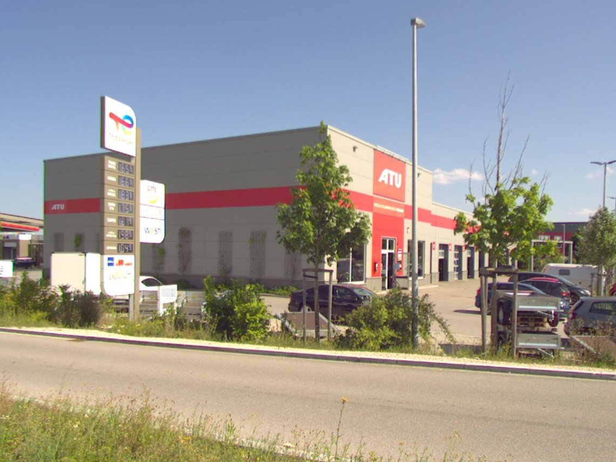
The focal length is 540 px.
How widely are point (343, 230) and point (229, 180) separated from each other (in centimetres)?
1992

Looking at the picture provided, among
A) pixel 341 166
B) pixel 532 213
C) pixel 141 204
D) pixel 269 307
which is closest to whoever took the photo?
pixel 532 213

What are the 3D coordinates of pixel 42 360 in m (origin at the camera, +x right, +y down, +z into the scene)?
(-4.66, 2.22, 9.32)

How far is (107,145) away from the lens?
14.8m

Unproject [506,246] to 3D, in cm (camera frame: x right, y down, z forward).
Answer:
(412, 32, 1105)

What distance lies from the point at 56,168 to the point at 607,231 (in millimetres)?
37149

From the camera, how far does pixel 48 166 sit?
41.6 meters

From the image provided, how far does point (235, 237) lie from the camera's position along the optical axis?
104ft

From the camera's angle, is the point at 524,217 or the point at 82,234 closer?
the point at 524,217

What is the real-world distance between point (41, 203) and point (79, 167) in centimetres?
469

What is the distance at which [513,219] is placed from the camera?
1077cm

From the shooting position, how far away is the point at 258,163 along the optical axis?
102ft

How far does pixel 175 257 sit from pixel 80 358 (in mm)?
25104

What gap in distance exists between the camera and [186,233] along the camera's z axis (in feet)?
110

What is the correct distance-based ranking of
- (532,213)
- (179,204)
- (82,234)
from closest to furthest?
(532,213), (179,204), (82,234)

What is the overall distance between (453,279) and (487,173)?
43.2m

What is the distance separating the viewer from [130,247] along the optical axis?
1581 centimetres

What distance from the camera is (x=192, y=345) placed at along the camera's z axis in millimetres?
10767

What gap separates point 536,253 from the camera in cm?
1070

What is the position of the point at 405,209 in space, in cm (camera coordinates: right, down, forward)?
(707, -147, 3891)

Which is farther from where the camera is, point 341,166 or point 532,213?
point 341,166

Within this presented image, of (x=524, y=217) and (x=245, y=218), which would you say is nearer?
(x=524, y=217)

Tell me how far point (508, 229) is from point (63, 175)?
3701 cm
